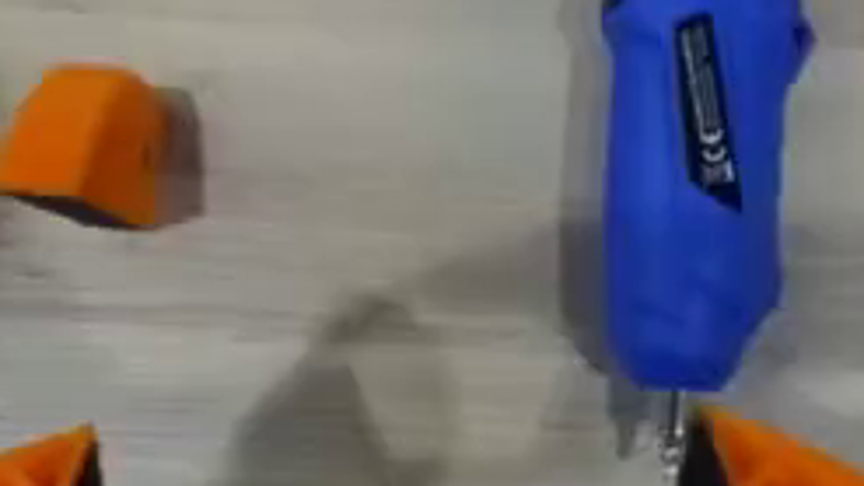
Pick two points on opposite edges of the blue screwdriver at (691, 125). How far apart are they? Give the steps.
True size ≈ 4.4 cm
Endpoints: (610, 125), (781, 125)
Size in pixels = 781 − 610 = 171 px
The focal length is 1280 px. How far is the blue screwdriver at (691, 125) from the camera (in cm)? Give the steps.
Distance = focal length × true size ÷ size in pixels = 1280 × 4.4 ÷ 171 = 32.9 cm
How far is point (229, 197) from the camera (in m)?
0.373
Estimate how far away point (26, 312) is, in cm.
37.7
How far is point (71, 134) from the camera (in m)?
0.299
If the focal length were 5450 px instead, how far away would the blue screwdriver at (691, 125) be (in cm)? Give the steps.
Distance = focal length × true size ÷ size in pixels = 5450 × 4.4 ÷ 171 = 140.2 cm
